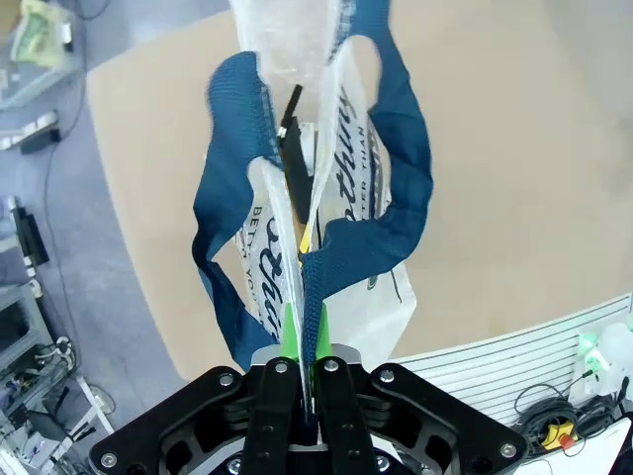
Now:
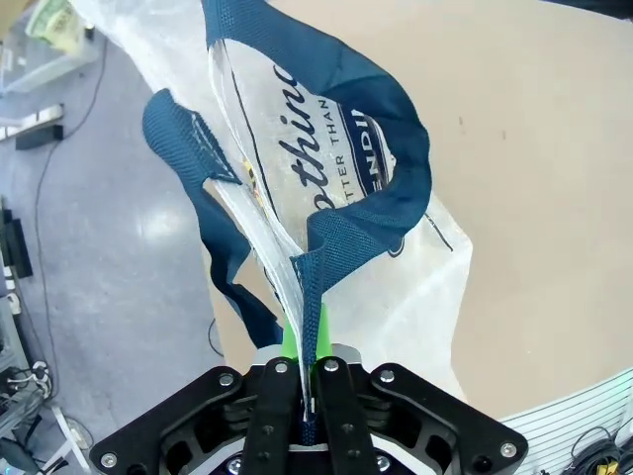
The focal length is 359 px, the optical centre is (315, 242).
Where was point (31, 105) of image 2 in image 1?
[29, 115]
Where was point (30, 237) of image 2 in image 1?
[43, 228]
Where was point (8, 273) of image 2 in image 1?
[28, 262]
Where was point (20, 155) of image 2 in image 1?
[25, 159]
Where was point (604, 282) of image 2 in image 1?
[466, 237]
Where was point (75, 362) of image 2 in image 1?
[92, 334]
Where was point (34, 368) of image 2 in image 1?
[57, 343]
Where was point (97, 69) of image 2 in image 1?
[81, 77]
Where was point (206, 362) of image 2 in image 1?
[201, 322]
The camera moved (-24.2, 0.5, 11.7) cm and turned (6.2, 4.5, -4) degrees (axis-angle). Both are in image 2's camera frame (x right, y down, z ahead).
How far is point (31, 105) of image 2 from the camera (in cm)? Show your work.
Match in image 1: (29, 115)
Lens distortion: too large to triangulate
Depth ≈ 121.2 cm
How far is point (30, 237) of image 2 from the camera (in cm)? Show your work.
Match in image 1: (43, 228)
Lens distortion: too large to triangulate
Depth ≈ 133.6 cm
